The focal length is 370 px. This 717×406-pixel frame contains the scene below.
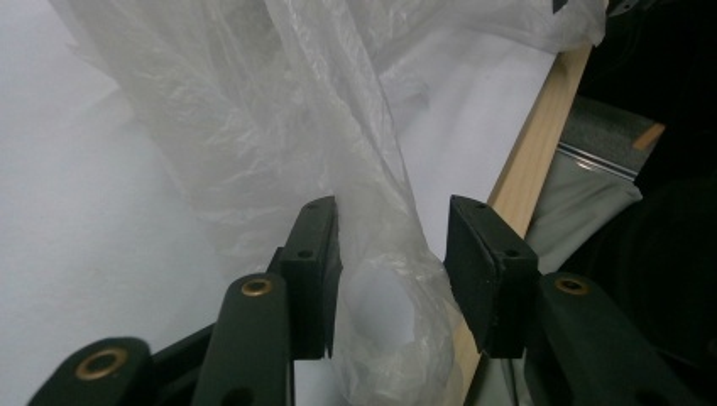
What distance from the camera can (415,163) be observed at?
0.203 meters

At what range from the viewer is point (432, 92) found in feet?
0.808

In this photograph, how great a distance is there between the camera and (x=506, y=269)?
0.073m

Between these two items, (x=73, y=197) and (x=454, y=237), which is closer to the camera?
(x=454, y=237)

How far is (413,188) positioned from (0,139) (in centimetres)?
20.6

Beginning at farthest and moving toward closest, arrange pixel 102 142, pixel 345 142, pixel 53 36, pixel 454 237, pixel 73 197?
pixel 53 36, pixel 102 142, pixel 73 197, pixel 345 142, pixel 454 237

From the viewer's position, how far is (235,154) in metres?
0.180

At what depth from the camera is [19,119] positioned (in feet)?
0.621

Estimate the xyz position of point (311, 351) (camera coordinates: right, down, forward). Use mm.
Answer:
(-10, 31, 78)

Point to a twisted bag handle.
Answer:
(384,254)

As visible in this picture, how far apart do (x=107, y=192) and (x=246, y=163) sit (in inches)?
2.51

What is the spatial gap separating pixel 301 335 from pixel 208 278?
8.8cm

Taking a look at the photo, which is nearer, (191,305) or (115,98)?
(191,305)

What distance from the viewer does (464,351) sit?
0.146 m

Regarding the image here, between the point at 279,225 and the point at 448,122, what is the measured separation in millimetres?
127

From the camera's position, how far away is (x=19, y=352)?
124 mm

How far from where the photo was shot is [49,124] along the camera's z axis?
190mm

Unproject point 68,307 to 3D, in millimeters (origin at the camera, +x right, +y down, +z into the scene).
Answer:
(-108, 38, 135)
